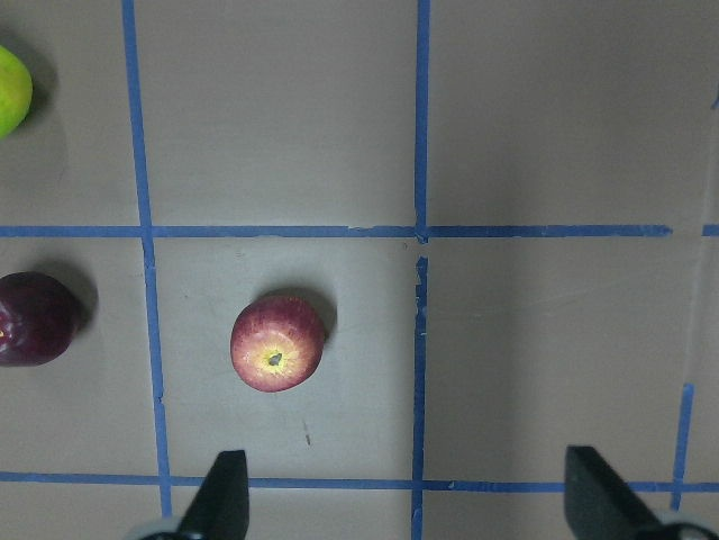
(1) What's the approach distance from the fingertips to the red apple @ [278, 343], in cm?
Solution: Approximately 23.8 centimetres.
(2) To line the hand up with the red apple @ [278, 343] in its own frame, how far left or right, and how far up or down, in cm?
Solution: The gripper should go 7.9 centimetres left and 2.4 centimetres down.
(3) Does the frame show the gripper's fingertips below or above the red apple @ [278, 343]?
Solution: In the frame, the gripper's fingertips are below the red apple @ [278, 343].
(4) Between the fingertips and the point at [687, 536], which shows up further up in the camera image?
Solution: In the camera image, the fingertips appear further up.
